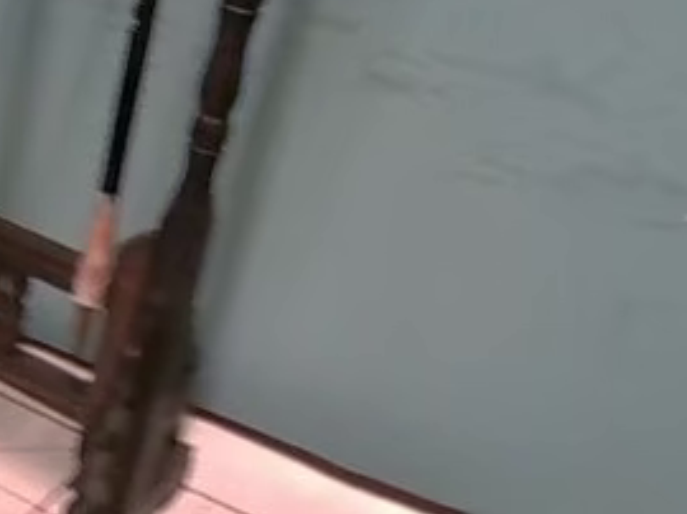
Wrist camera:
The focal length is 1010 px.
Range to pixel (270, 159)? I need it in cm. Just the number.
41.1
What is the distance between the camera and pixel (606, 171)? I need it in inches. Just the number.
15.0
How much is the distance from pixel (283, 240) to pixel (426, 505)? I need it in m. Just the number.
0.125
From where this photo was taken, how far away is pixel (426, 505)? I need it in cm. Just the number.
42.0
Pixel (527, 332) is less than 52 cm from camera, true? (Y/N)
Y.
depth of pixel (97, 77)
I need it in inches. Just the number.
16.6
